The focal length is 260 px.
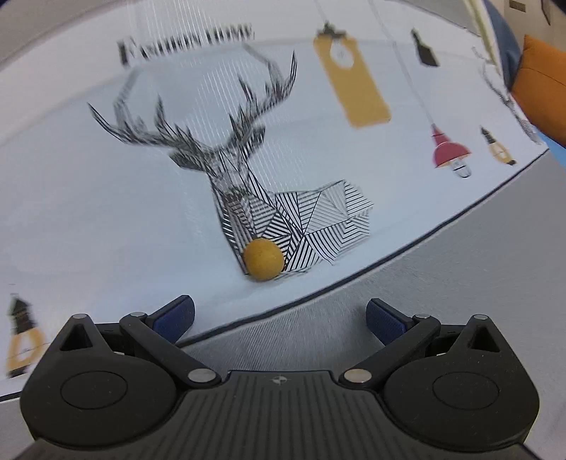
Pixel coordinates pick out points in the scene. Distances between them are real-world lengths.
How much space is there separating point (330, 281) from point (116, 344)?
0.116 m

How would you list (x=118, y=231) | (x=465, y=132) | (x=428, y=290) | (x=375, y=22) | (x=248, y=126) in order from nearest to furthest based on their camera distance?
(x=428, y=290) < (x=118, y=231) < (x=248, y=126) < (x=375, y=22) < (x=465, y=132)

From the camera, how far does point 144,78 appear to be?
0.505 ft

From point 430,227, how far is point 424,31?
299 mm

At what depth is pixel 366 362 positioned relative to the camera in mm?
62

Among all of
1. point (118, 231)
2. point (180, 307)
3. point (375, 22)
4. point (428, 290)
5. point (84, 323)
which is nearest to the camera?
point (84, 323)

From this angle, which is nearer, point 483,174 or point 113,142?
point 113,142

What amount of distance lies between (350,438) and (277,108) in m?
0.204

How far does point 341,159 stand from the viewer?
199mm

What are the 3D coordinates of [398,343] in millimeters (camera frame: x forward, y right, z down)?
(70, 35, 32)

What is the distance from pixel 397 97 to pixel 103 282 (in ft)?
0.997

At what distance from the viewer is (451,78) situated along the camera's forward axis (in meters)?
0.256

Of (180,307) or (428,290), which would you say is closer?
(180,307)

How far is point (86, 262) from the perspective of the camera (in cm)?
14.8

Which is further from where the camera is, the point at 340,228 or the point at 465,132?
the point at 465,132

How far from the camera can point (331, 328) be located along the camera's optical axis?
0.127m

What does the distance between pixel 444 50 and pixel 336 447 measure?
44.1 centimetres

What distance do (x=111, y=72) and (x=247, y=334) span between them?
210 mm

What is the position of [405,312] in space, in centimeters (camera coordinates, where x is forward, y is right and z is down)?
(12.9, 6.7, 4.1)

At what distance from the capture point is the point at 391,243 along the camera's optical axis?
0.550ft

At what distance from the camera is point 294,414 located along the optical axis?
0.147 ft

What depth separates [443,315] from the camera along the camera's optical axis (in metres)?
0.124

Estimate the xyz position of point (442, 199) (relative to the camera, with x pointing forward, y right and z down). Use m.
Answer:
(0.198, 0.139, -0.032)
